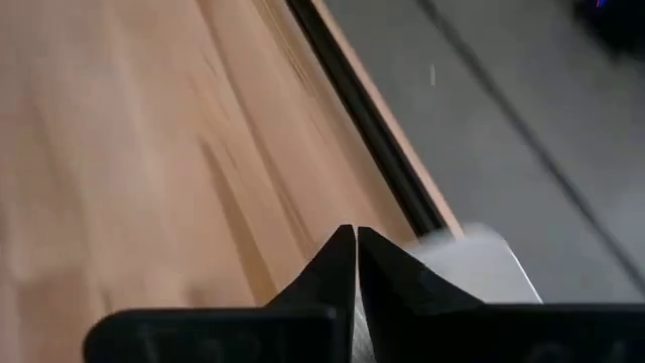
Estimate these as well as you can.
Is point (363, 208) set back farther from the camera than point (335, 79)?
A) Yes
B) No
B) No

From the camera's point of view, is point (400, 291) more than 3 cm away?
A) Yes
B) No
A) Yes

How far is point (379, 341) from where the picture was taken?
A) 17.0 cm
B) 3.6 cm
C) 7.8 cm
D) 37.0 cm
C) 7.8 cm

